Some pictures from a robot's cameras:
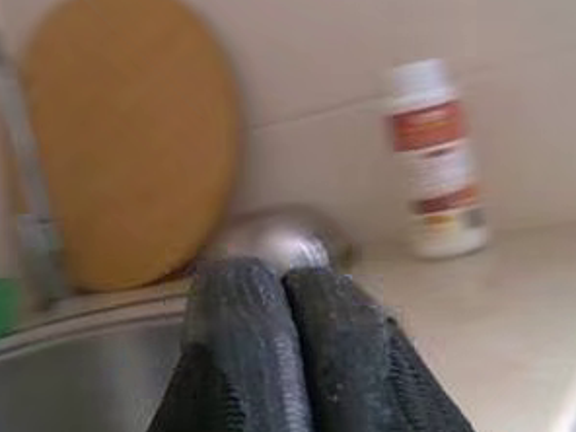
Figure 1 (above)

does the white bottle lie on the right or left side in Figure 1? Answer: Right.
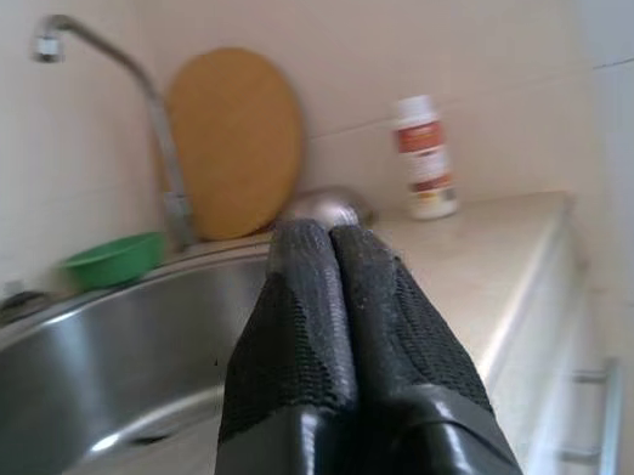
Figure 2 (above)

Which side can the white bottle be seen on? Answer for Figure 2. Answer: Right.
